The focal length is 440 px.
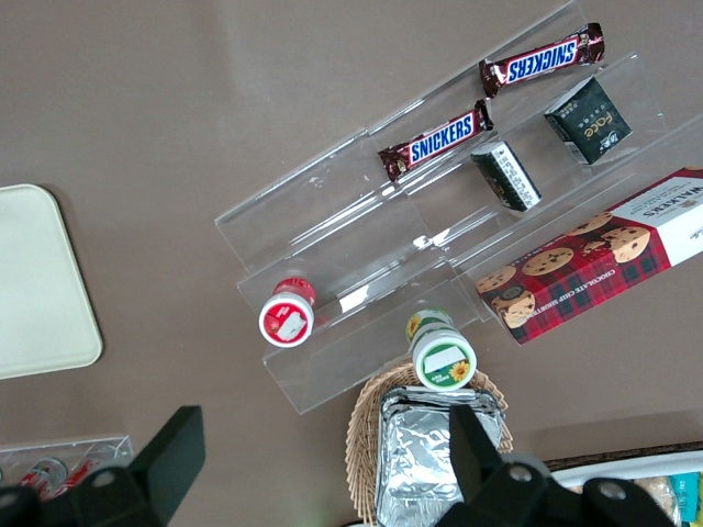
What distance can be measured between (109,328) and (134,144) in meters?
0.252

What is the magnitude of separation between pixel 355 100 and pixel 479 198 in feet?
0.655

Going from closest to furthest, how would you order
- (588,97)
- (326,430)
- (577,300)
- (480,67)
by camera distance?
(577,300), (588,97), (480,67), (326,430)

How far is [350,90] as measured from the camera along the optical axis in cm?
52.9

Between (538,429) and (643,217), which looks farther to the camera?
(538,429)

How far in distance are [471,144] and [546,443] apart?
0.452 m

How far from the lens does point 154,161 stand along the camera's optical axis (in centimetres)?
54.4

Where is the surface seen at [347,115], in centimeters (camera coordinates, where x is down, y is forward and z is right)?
(-17.8, 53.5, -1.3)

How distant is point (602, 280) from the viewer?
0.377 meters

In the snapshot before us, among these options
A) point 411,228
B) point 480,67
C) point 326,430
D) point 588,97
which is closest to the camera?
point 588,97

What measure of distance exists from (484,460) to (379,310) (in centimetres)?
42.8

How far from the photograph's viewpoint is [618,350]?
61.0cm

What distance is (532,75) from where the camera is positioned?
48.9 cm

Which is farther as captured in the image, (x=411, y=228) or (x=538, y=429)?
(x=538, y=429)

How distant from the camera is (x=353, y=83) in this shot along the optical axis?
527 millimetres

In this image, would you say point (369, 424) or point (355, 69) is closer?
point (355, 69)

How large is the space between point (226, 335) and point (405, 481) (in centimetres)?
30.2

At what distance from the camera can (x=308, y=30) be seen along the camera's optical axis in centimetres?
51.3

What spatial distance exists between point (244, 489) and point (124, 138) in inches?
20.63

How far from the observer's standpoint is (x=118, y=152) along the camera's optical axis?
540 millimetres

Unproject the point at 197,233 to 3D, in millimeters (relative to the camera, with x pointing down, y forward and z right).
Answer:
(-35, 565, -209)

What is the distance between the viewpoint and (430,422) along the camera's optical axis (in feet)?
1.786

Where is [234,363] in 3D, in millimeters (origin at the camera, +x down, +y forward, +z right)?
(145, 611, -173)
